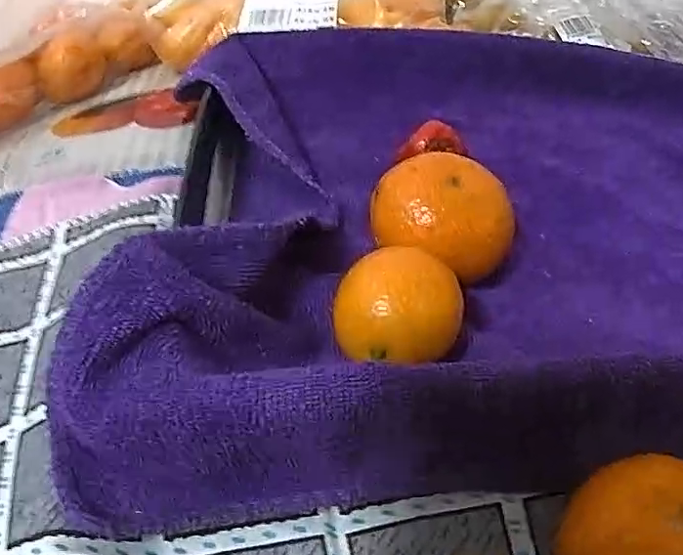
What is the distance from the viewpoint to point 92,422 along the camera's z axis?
111 mm

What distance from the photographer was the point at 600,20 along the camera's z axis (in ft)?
0.957

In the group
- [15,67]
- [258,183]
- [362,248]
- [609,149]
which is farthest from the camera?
[15,67]

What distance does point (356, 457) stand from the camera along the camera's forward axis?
0.385 feet

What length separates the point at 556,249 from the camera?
0.628ft

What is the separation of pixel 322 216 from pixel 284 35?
0.371 feet

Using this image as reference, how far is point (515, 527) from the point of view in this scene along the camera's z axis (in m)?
0.122

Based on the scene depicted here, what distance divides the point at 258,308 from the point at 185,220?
34 millimetres

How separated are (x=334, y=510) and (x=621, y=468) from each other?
0.063 m

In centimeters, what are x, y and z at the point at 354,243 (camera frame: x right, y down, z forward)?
(0.4, -1.0, 18.7)

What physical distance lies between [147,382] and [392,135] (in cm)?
16.5

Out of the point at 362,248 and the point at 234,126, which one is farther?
the point at 234,126

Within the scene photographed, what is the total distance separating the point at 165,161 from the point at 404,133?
0.098 meters

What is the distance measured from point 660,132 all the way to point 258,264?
22.3cm

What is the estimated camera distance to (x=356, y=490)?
123 millimetres

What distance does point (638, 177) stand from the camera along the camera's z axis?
0.234 meters

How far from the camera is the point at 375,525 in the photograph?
0.404 feet

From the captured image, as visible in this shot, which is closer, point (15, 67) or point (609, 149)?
point (609, 149)

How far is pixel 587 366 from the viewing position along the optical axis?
0.114 metres

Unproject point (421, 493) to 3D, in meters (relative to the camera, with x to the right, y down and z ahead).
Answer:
(0.017, 0.048, 0.126)

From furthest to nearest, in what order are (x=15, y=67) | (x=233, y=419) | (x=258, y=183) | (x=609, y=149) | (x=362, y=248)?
1. (x=15, y=67)
2. (x=609, y=149)
3. (x=258, y=183)
4. (x=362, y=248)
5. (x=233, y=419)

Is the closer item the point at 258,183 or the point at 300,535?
the point at 300,535

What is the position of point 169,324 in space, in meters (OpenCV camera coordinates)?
(-0.035, 0.008, 0.119)
